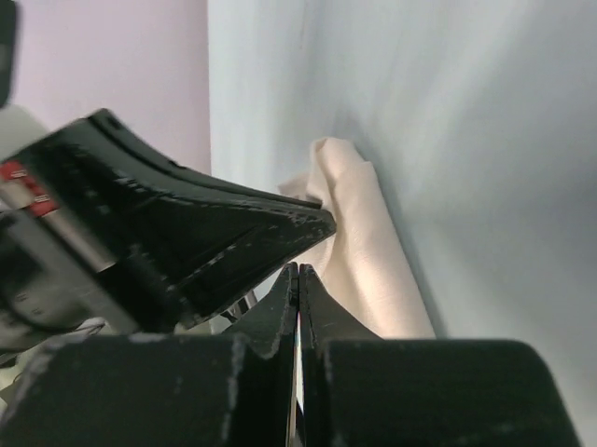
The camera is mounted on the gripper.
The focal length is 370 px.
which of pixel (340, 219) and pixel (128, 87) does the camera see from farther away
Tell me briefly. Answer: Pixel (128, 87) sits farther back.
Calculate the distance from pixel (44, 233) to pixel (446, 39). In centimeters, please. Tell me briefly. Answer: The distance is about 15.9 cm.
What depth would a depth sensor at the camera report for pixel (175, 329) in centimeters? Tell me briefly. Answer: Roughly 16.8 cm.
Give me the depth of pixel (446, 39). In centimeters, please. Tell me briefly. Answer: Roughly 12.5 cm.
